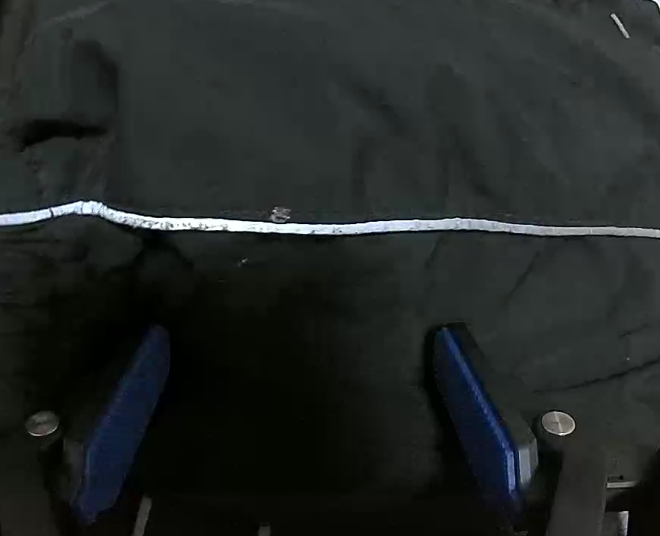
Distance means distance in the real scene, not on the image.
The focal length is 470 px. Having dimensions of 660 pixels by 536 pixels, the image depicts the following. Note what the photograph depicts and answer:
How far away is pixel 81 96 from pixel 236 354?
0.268 ft

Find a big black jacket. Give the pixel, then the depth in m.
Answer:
[353, 113], 0.122 m

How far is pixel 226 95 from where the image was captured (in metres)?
0.115

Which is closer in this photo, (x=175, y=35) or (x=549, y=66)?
(x=175, y=35)

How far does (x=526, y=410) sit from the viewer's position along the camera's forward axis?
0.268 ft

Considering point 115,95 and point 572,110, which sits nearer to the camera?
point 115,95

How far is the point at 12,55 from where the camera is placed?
0.125 meters

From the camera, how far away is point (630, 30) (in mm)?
207

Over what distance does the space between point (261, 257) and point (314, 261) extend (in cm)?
1.3

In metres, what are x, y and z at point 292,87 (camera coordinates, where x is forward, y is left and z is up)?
(0.118, 0.010, 0.048)

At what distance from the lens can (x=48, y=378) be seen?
9.2cm

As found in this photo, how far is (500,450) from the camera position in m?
0.074

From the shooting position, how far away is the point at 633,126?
148mm

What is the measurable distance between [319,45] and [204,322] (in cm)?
8.0

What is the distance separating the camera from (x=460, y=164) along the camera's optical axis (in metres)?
0.129

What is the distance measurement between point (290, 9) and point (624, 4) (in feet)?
0.767

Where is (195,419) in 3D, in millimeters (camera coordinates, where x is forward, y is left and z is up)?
(101, 30, -36)
